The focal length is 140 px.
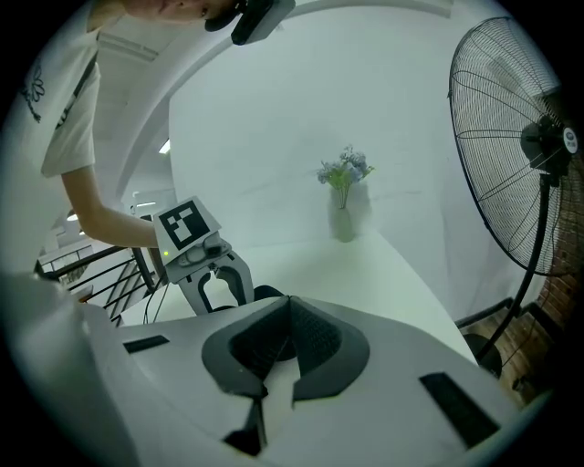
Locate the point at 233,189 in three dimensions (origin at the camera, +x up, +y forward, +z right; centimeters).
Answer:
(20.3, 61.7, -28.6)

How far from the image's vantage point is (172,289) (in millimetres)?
397

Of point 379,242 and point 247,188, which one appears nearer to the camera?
point 379,242

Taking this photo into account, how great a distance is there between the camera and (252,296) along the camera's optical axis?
0.20m

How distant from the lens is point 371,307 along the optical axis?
183 millimetres

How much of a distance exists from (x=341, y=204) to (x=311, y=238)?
0.19 meters

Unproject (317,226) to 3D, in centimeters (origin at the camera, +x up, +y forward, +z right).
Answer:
(1.9, 53.3, 9.6)

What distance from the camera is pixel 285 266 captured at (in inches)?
15.80

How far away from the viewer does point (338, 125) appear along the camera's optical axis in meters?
0.41

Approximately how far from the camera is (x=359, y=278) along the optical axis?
266 millimetres

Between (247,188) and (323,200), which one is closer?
(323,200)

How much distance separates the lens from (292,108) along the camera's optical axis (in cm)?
44.4

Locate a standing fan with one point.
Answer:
[534,156]

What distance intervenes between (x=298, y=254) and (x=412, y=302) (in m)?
0.35

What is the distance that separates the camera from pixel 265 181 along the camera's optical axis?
0.56 m

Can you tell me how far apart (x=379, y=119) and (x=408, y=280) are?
52.4cm

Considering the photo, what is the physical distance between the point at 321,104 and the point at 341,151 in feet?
0.70

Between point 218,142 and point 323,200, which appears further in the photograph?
point 218,142
